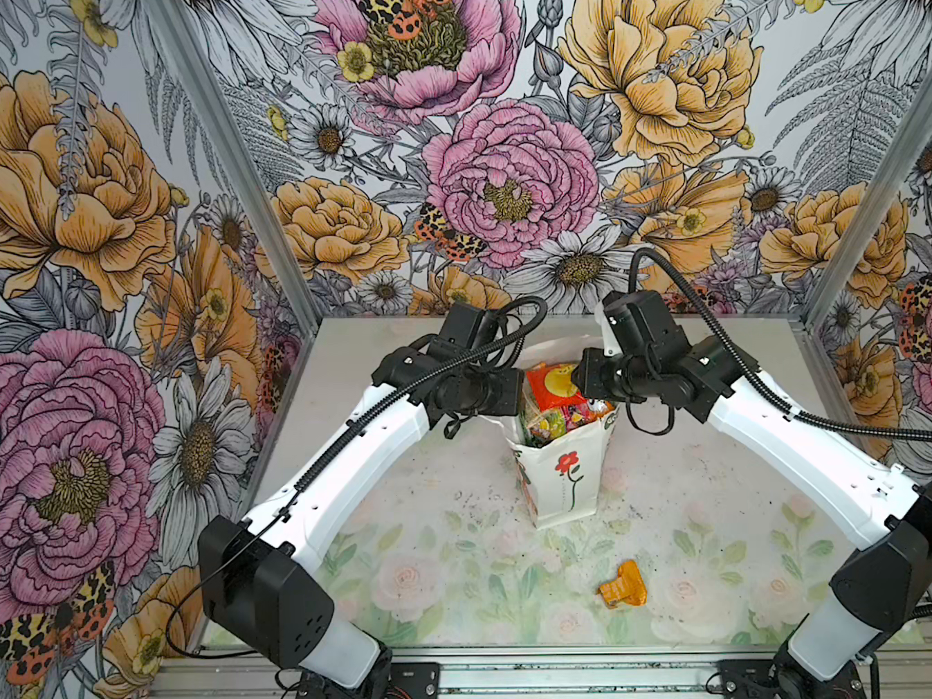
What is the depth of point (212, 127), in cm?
87.4
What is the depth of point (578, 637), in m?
0.806
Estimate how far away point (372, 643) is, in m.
0.638
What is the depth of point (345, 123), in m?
0.914
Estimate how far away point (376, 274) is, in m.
1.165
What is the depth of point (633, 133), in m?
0.940
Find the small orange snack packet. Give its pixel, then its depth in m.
(628, 588), 0.838 m
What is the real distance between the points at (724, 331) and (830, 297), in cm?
86.3
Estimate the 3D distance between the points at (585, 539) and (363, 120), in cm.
81.8
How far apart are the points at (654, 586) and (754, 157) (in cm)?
78.5
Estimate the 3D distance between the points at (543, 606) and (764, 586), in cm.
36.1
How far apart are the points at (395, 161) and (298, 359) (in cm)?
51.8
